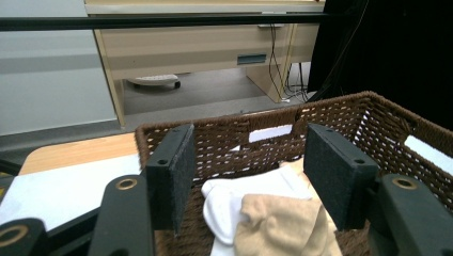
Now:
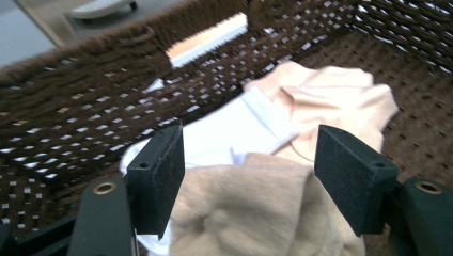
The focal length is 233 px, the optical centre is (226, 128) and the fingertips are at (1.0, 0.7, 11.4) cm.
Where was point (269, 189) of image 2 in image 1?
[301, 208]
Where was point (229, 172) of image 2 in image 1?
[280, 198]
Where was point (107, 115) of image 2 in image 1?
[206, 157]
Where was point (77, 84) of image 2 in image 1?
[204, 136]
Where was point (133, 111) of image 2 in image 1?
[219, 159]
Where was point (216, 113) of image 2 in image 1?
[260, 175]
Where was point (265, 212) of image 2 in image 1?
[298, 219]
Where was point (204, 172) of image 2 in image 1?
[266, 196]
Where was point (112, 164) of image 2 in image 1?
[193, 188]
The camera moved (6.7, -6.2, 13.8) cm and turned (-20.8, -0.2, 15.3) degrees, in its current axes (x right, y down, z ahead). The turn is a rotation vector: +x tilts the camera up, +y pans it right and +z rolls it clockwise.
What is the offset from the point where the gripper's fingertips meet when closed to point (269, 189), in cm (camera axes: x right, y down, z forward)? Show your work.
Same point in image 1: (301, 208)
Lens distortion: small
Corrected for the turn = (301, 208) rotated by (20.8, 0.2, -15.3) degrees = (306, 100)
Shift in y = 100 - 189 = -89 px
Pixels from centre = 100 - 128 = -28 px
Depth = (focal length · move down - pixels from centre · move ahead) / shift = (233 · (-6.2) - (-28) · 13.8) / (-89) = (-1444.6 - (-386.4)) / (-89) = -1058.2 / (-89) = 11.9 cm
Right of the camera = (x - centre x) · depth / focal length = (269 - 226) · 11.9 / 233 = 2.2 cm
Down from the camera = (y - centre y) · depth / focal length = (189 - 128) · 11.9 / 233 = 3.1 cm
From the fingertips = (right, down, depth) - fingertips = (2.2, 3.1, 11.9) - (1.0, 0.7, 11.4) = (1.2, 2.4, 0.5) cm
Between the fingers? no
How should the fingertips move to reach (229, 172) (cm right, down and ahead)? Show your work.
Same point in image 1: (280, 198)
Lens distortion: small
Corrected for the turn = (280, 198) rotated by (20.8, 0.2, -15.3) degrees = (284, 96)
Shift in y = 96 - 172 = -76 px
Pixels from centre = 96 - 128 = -32 px
Depth = (focal length · move down - pixels from centre · move ahead) / shift = (233 · (-6.2) - (-32) · 13.8) / (-76) = (-1444.6 - (-441.6)) / (-76) = -1003 / (-76) = 13.2 cm
Right of the camera = (x - centre x) · depth / focal length = (229 - 226) · 13.2 / 233 = 0.2 cm
Down from the camera = (y - centre y) · depth / focal length = (172 - 128) · 13.2 / 233 = 2.5 cm
From the fingertips = (right, down, depth) - fingertips = (0.2, 2.5, 13.2) - (1.0, 0.7, 11.4) = (-0.8, 1.8, 1.8) cm
Between the fingers? no
